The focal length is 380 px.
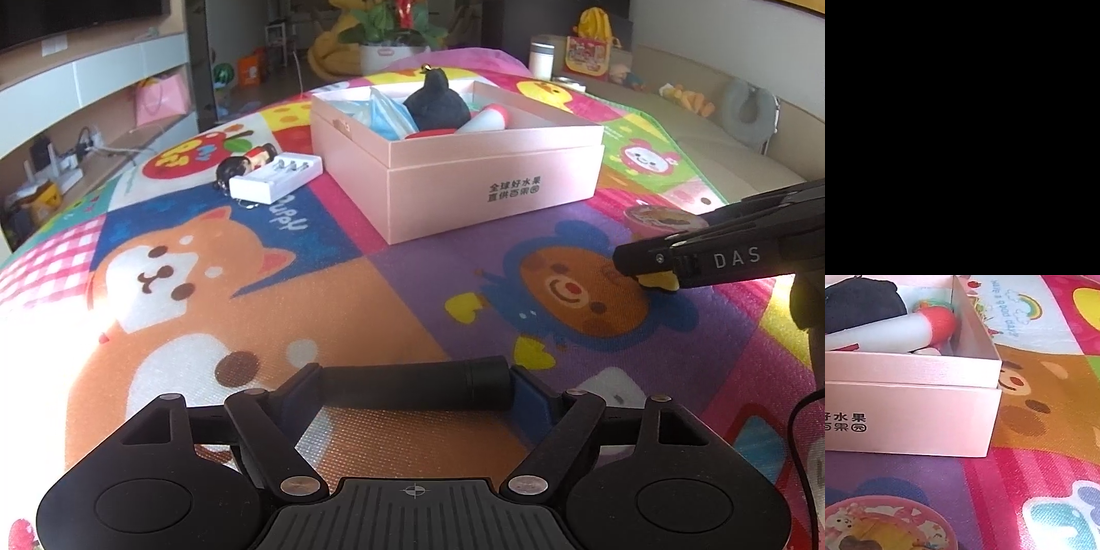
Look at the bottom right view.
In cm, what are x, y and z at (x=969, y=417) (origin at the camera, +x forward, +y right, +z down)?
(22.8, 0.4, 0.3)

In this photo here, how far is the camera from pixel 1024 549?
0.19 m

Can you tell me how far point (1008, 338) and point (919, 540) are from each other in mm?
375

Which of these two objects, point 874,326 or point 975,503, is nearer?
point 975,503

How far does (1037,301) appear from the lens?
1.710 ft

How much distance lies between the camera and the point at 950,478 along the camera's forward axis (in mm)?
229

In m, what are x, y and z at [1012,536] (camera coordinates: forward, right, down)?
(0.200, 0.028, 0.065)

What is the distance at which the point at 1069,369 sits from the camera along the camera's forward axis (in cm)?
43.2

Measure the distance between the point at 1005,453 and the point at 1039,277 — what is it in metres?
0.40

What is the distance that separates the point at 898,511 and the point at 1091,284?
0.58 m

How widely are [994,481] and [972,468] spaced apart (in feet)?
0.05

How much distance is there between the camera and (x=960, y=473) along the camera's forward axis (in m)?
0.23

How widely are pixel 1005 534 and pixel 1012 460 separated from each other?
6.3 cm

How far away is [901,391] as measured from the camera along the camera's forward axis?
0.21 meters

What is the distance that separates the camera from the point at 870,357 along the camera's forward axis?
19.9 centimetres

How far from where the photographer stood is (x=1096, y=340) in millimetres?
486

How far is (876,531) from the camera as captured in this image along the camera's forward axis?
0.11m

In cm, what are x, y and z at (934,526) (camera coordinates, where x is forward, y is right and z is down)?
(12.0, -0.8, 3.6)

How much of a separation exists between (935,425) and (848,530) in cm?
12.1
